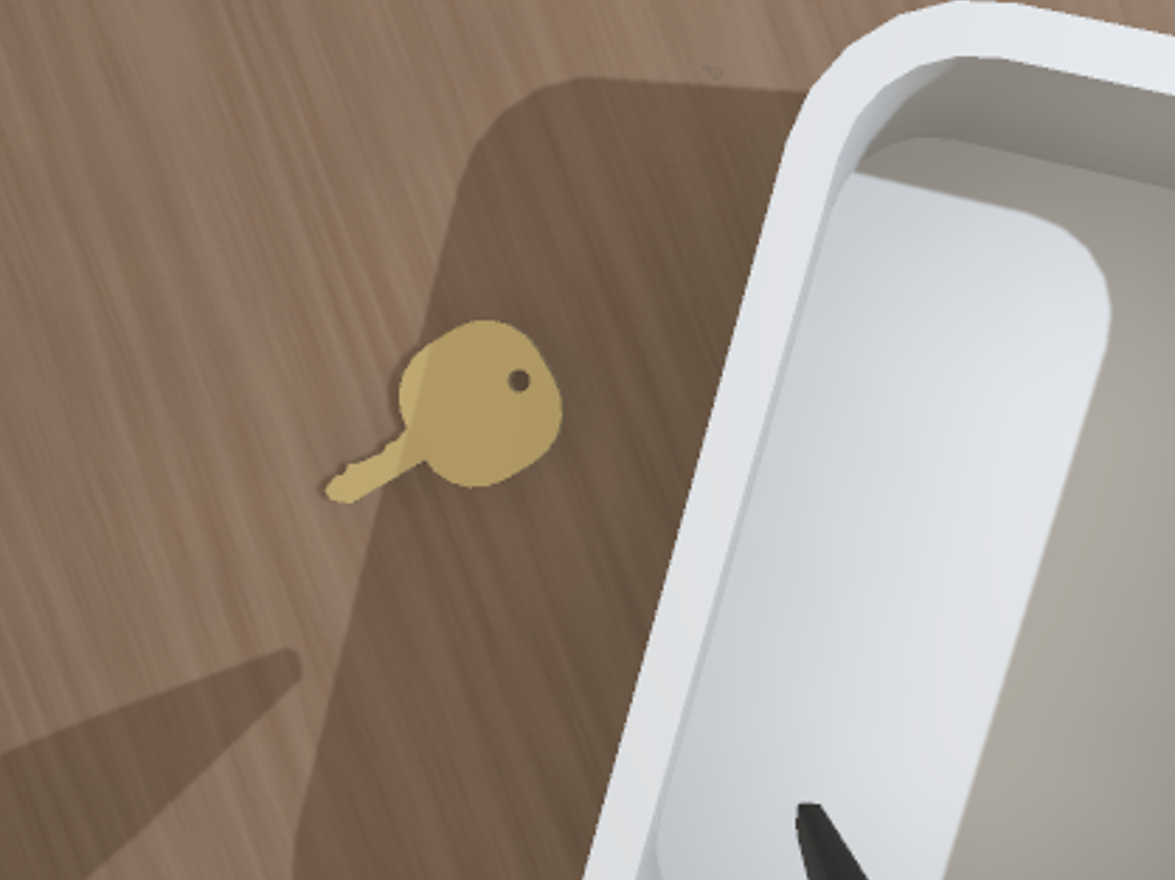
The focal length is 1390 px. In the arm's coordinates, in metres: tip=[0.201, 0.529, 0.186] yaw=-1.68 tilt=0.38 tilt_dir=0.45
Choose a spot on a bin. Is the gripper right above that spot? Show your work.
Bin: at (993, 636)
Going straight down, the gripper lands at: (566, 629)
Offset right in the image ≈ 0.071 m
Offset up in the image ≈ 0.001 m
Image right, in the arm's axes = (cos(yaw), sin(yaw)) = (cos(-1.68), sin(-1.68)) = (-0.109, -0.994)
Image up, in the arm's axes = (-sin(yaw), cos(yaw)) = (0.994, -0.109)
Move = offset right * image right + offset up * image up = 0.071 * (-0.109, -0.994) + 0.001 * (0.994, -0.109) = (-0.007, -0.071) m
Goal = tip + move = (0.201, 0.529) + (-0.007, -0.071) = (0.194, 0.458) m
Distance to move = sqrt((-0.007)^2 + (-0.071)^2) = 0.071 m
Lined up (within 0.02 m)? 0.071 >= 0.02, so no
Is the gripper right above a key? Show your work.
Key: at (468, 411)
Going straight down, the gripper lands at: (566, 629)
Offset right in the image ≈ -0.016 m
Offset up in the image ≈ 0.038 m
Image right, in the arm's axes = (cos(yaw), sin(yaw)) = (cos(-1.68), sin(-1.68)) = (-0.109, -0.994)
Image up, in the arm's axes = (-sin(yaw), cos(yaw)) = (0.994, -0.109)
Move = offset right * image right + offset up * image up = -0.016 * (-0.109, -0.994) + 0.038 * (0.994, -0.109) = (0.040, 0.012) m
Goal = tip + move = (0.201, 0.529) + (0.040, 0.012) = (0.241, 0.541) m
Distance to move = sqrt(0.040^2 + 0.012^2) = 0.042 m
Lined up (within 0.02 m)? 0.042 >= 0.02, so no
